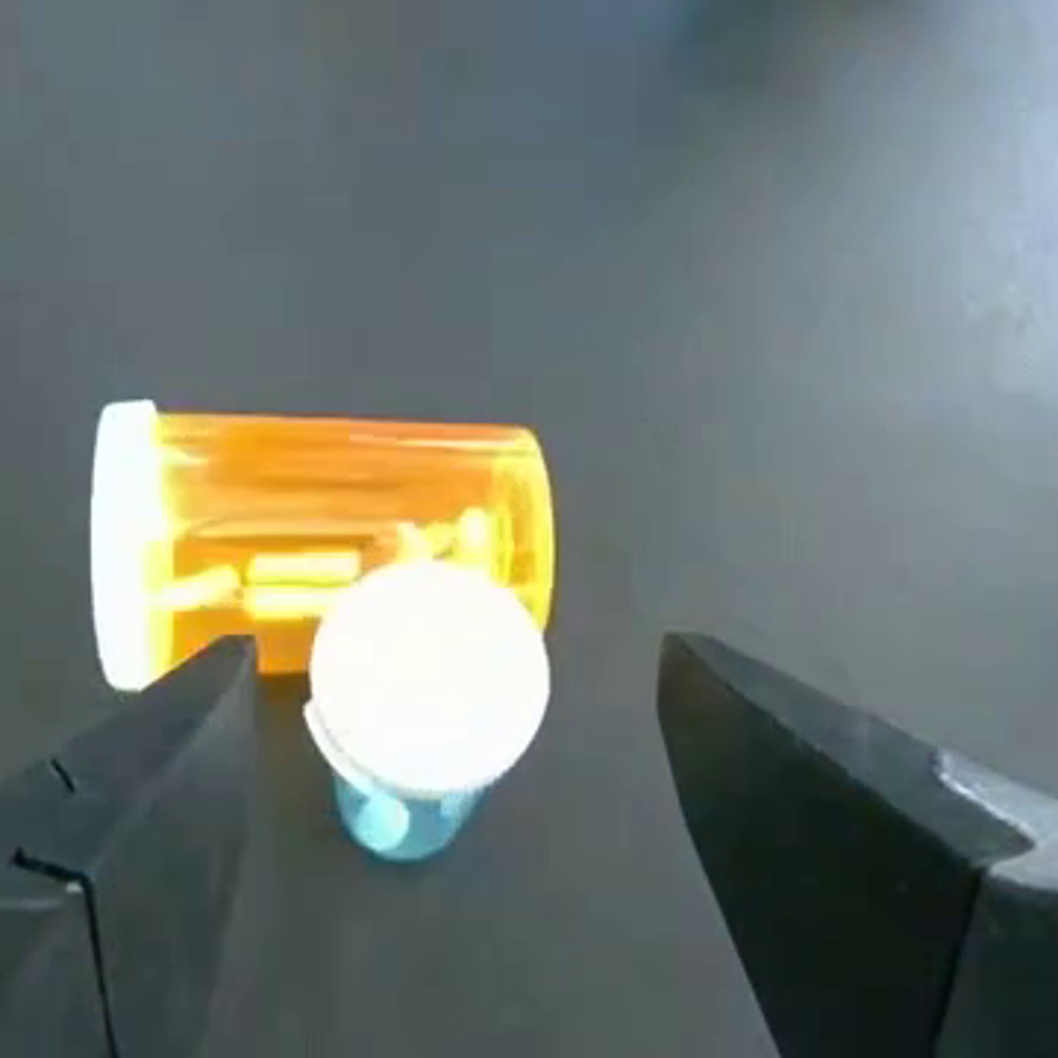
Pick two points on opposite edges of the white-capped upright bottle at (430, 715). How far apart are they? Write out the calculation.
Actual size ≈ 2.5 cm
Opposite edges: (320, 624), (502, 774)
Apparent size = √((502 - 320)² + (774 - 624)²) = 236 px
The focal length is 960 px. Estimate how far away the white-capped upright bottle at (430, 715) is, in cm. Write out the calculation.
Depth = focal length × actual size / apparent size = 960 × 2.5 / 236 = 10.2 cm
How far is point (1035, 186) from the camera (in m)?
0.238
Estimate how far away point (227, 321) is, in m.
0.206
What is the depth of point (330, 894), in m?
0.151
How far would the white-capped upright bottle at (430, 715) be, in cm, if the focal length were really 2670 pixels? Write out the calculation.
Depth = focal length × actual size / apparent size = 2670 × 2.5 / 236 = 28.3 cm
